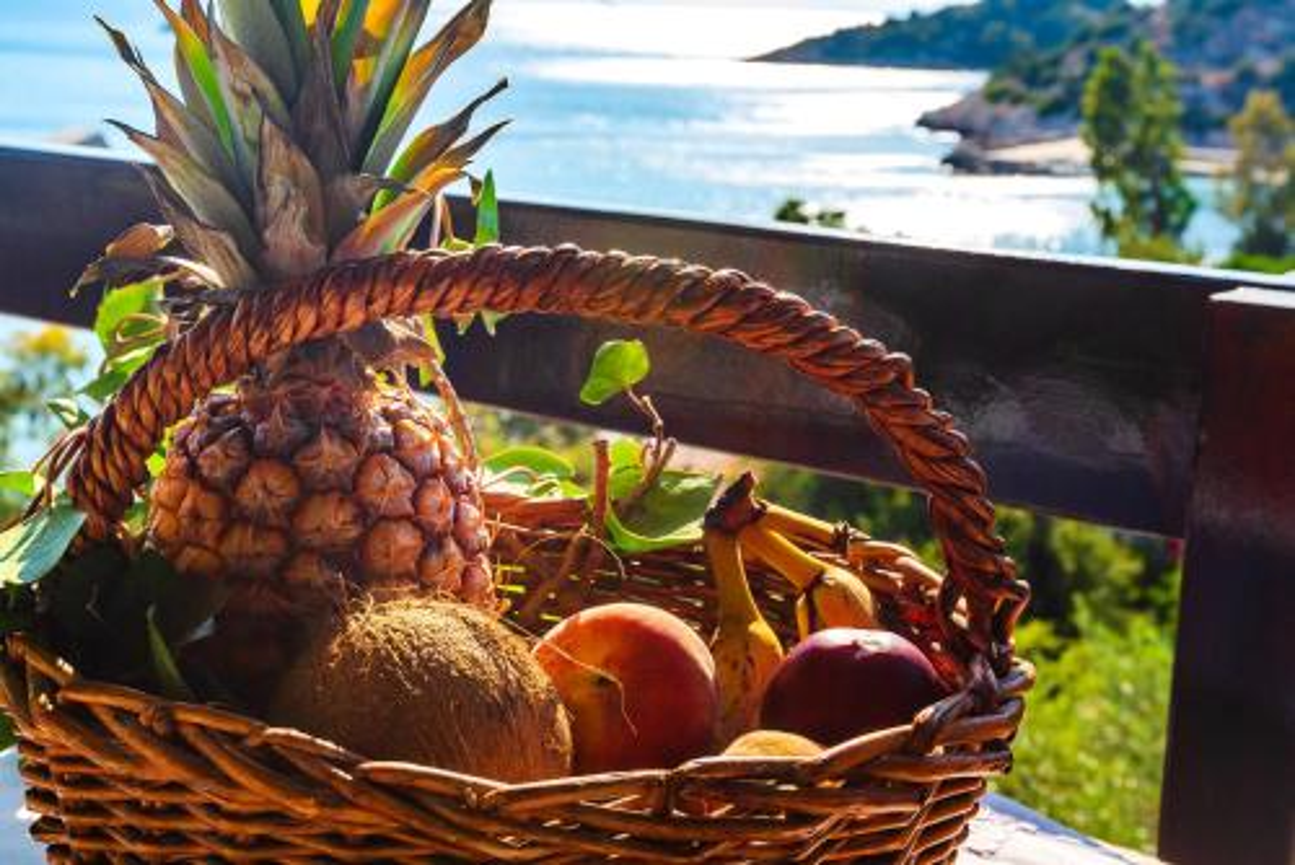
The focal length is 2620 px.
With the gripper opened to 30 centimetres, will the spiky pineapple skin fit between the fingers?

yes

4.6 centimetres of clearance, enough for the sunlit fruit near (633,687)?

no

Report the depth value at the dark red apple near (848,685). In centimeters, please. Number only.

103.9

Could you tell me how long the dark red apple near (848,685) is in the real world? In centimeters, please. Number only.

6.8

